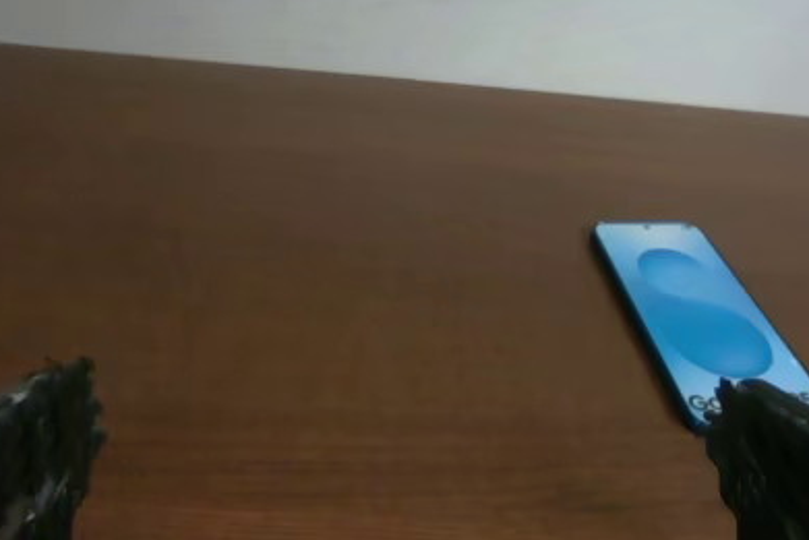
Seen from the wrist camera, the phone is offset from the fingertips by sixteen centimetres to the right.
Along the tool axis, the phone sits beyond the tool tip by twenty-one centimetres.
